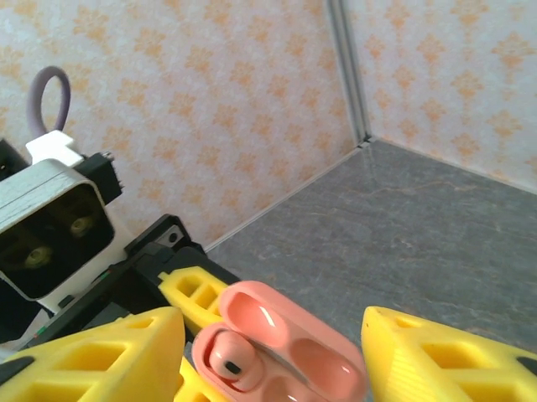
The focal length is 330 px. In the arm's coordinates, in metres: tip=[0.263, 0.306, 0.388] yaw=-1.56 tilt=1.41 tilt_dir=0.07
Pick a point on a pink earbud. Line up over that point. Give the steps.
Pink earbud: at (236, 362)
Going straight down, the gripper lands at: (304, 376)
Gap right in the picture ~ -0.022 m
Gap up in the picture ~ 0.003 m
Picture right, in the arm's axes = (cos(yaw), sin(yaw)) = (cos(-1.56), sin(-1.56)) = (0.011, -1.000)
Picture up, in the arm's axes = (-sin(yaw), cos(yaw)) = (1.000, 0.011)
Move = gap right * picture right + gap up * picture up = -0.022 * (0.011, -1.000) + 0.003 * (1.000, 0.011) = (0.003, 0.022) m
Goal = tip + move = (0.263, 0.306) + (0.003, 0.022) = (0.266, 0.328) m
Length of the move = sqrt(0.003**2 + 0.022**2) = 0.022 m
Lined up to begin with (within 0.02 m)? 0.022 >= 0.02, so no
